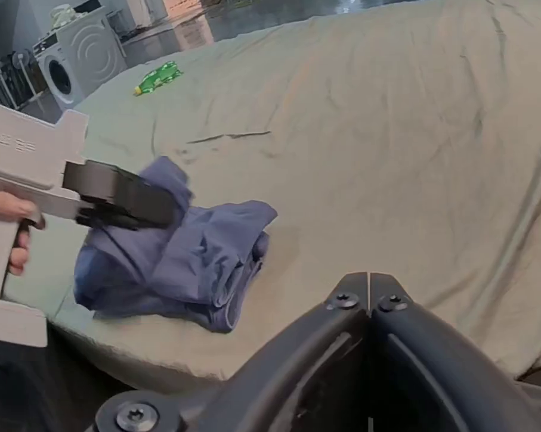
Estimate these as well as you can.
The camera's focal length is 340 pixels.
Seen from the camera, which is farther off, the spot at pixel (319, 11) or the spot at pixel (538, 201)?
The spot at pixel (319, 11)
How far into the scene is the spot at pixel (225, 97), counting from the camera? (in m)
Around 0.725 metres
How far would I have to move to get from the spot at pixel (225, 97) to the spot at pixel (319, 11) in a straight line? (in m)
Around 3.308 metres
